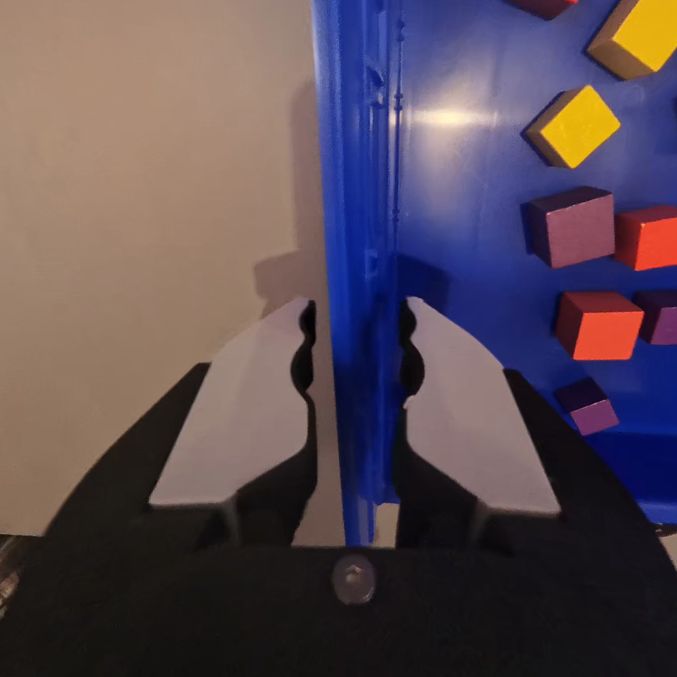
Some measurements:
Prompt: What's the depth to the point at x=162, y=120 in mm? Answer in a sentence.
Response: Relative to the camera, the point at x=162, y=120 sits at a depth of 169 mm.

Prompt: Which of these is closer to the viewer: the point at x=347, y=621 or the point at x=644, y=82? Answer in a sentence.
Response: Of the point at x=347, y=621 and the point at x=644, y=82, nearest the camera position is the point at x=347, y=621.

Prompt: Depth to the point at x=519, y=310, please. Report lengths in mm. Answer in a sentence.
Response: As far as I can tell, the point at x=519, y=310 is 186 mm from the camera.

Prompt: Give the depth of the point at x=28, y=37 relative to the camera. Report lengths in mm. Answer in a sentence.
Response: Along the camera's viewing axis, the point at x=28, y=37 is 160 mm out.

